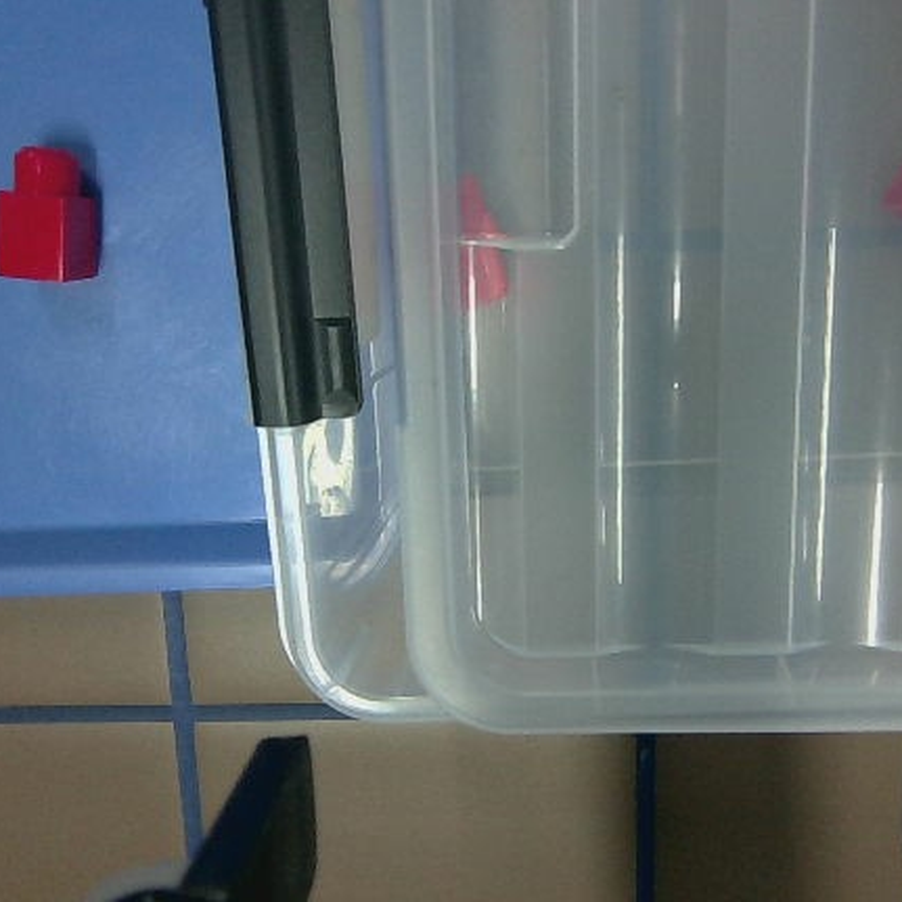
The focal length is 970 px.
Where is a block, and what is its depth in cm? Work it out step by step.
Position in the image: (47, 222)
Endpoints: (48, 145), (48, 281)
Size in pixels = 281 − 145 = 136 px
Actual size ≈ 6.0 cm
Depth = focal length × actual size / size in pixels = 970 × 6.0 / 136 = 42.8 cm
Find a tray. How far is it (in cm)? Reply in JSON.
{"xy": [42, 484], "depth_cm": 47.1}
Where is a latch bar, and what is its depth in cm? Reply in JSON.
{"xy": [283, 170], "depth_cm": 27.5}
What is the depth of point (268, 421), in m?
0.287
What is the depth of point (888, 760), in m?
0.497
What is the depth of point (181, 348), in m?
0.457
